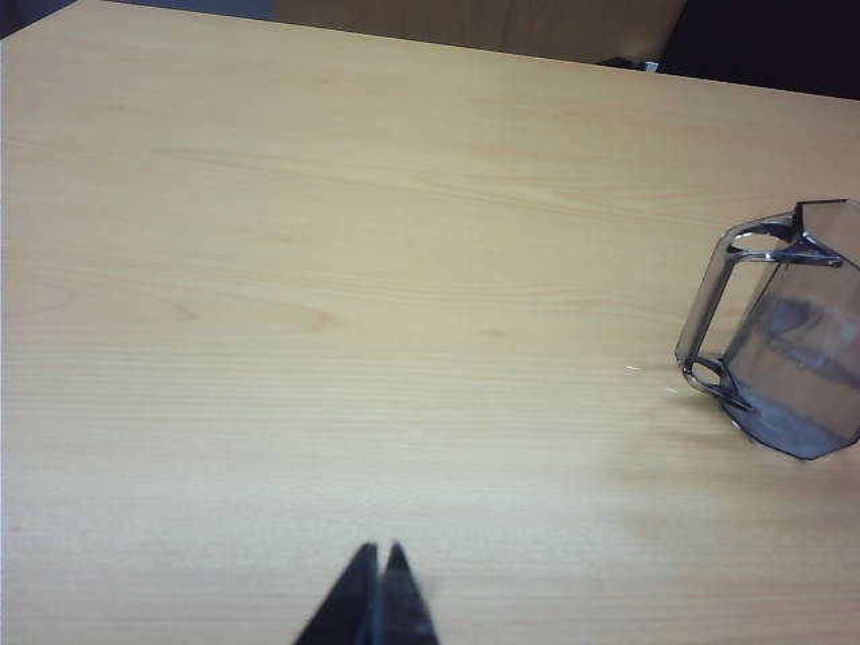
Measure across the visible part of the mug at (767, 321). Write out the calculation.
Actual size ≈ 10.9 cm
Opposite edges: (767, 218), (767, 444)
Apparent size = 444 - 218 = 226 px
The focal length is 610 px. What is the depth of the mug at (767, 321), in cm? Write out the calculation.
Distance from the camera = focal length * actual size / apparent size = 610 * 10.9 / 226 = 29.4 cm
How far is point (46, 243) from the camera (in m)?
0.35
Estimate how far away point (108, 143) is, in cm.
46.0
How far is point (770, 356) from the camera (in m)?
0.27
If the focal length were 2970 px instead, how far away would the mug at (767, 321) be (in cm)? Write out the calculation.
Distance from the camera = focal length * actual size / apparent size = 2970 * 10.9 / 226 = 143.2 cm
